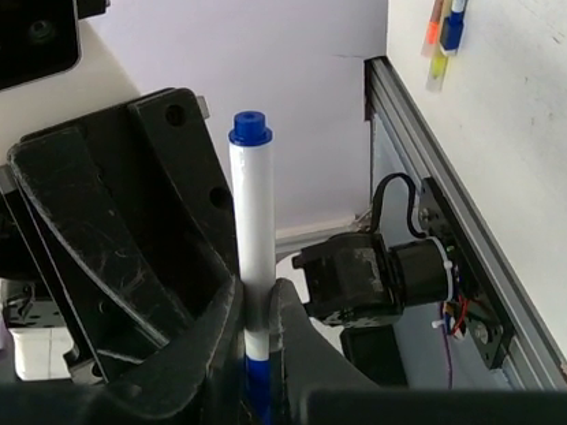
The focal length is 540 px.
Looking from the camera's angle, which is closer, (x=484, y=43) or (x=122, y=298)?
(x=122, y=298)

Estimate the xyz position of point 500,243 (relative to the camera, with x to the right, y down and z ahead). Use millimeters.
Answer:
(173, 25, 423)

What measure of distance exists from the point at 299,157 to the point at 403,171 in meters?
0.194

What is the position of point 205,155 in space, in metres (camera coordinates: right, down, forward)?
(-0.027, -0.020, 0.188)

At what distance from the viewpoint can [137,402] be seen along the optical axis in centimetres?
6.9

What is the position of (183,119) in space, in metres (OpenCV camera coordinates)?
(-0.035, -0.033, 0.189)

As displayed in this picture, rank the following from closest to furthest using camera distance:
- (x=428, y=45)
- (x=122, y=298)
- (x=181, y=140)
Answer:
1. (x=122, y=298)
2. (x=181, y=140)
3. (x=428, y=45)

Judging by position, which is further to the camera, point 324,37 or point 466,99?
point 324,37

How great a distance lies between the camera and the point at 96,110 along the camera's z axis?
0.641 feet

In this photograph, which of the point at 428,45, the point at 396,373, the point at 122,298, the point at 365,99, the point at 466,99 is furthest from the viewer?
the point at 396,373

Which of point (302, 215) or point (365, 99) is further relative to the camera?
point (302, 215)

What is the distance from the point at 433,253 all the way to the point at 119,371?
37.0cm

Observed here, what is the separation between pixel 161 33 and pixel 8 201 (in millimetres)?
508

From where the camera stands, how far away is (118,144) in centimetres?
18.5

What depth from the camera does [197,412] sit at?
71 mm

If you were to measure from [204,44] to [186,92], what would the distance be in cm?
50.1

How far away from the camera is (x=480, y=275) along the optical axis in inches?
18.37

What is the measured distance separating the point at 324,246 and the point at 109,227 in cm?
34.1

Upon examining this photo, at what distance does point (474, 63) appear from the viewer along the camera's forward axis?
0.412 m

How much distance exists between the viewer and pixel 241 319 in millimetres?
131

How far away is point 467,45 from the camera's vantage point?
1.379ft

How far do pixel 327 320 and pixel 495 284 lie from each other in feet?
0.490

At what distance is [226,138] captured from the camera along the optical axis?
75.8cm
